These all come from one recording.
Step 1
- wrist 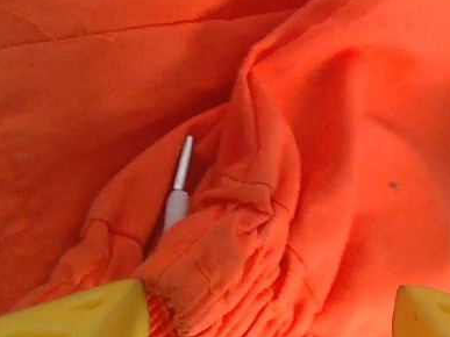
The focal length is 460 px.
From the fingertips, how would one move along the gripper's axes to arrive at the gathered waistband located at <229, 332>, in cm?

0.9 cm to the left, 0.7 cm down, 0.1 cm back

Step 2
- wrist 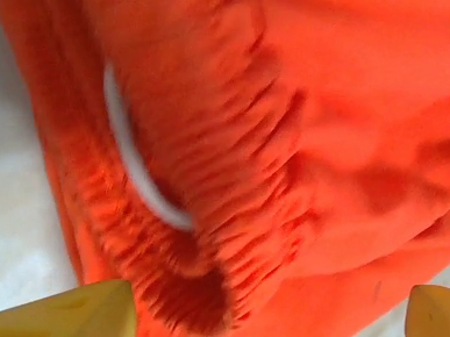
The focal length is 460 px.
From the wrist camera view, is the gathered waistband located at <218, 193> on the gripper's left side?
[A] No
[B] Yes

[B]

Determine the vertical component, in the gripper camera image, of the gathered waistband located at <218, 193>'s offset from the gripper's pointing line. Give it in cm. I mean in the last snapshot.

0.7 cm up

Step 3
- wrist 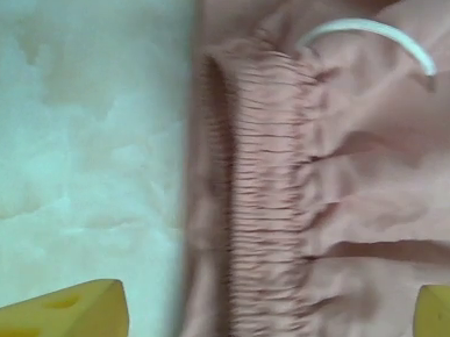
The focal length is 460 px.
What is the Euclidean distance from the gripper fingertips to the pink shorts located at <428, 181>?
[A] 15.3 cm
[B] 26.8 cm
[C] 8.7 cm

[A]

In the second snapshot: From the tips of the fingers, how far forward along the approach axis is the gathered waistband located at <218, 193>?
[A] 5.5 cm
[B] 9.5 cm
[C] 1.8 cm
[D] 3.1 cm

[D]

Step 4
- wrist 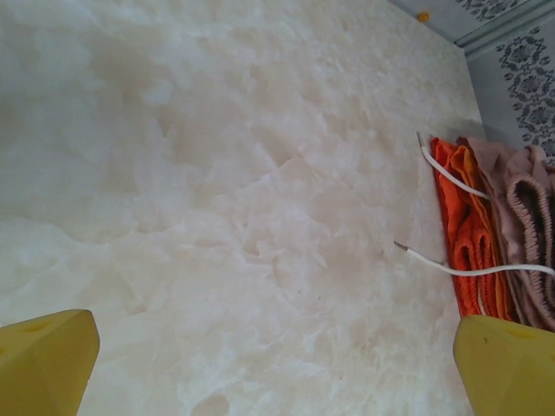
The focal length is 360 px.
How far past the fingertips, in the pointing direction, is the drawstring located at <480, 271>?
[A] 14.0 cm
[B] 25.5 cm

[B]

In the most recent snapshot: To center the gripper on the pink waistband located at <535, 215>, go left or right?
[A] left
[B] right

[B]

